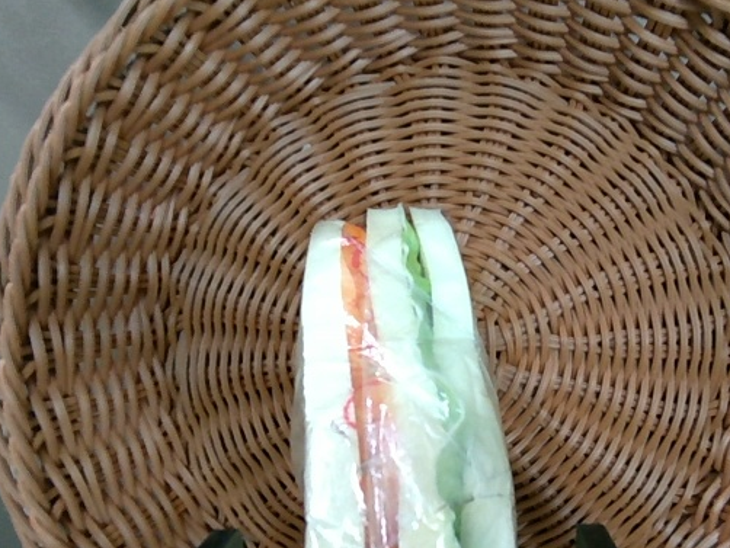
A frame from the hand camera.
Q1. From what the wrist cam shows, up or down to be dead-on the sandwich? Answer in JSON.
A1. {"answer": "up"}

Q2. Is the basket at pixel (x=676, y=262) still farther away than 0.1 metres along the line the tool tip is pointing? Answer in JSON.
A2. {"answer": false}

Q3. Tell me whether the basket is above or below the gripper axis in the wrist view, and how far. Use m. Answer in JSON. Use signs: + is down.
A3. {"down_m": -0.068}

Q4. please estimate depth for the sandwich
Use m. Answer in JSON.
A4. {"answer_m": 0.127}

Q5. Which way is the basket, left or right of the gripper jaws? Answer in JSON.
A5. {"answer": "right"}

